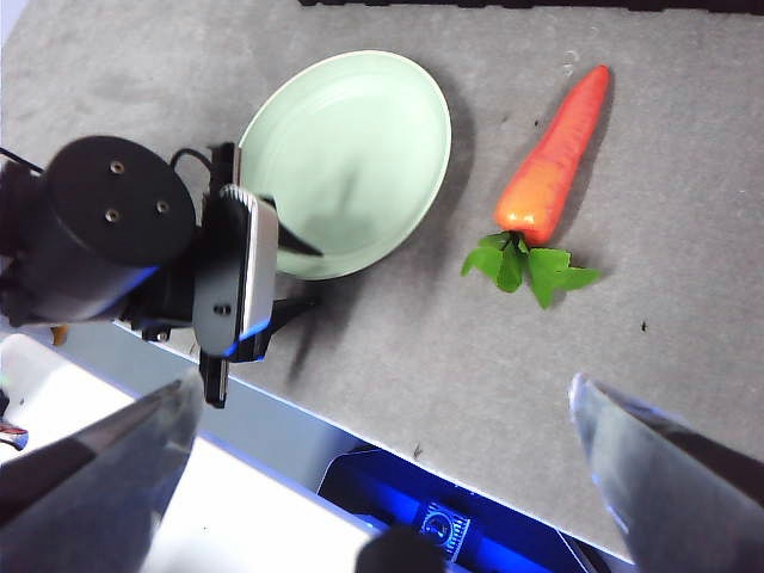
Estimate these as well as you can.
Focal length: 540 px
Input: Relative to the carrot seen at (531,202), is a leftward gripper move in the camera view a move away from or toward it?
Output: Away from
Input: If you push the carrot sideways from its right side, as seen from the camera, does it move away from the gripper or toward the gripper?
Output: Toward the gripper
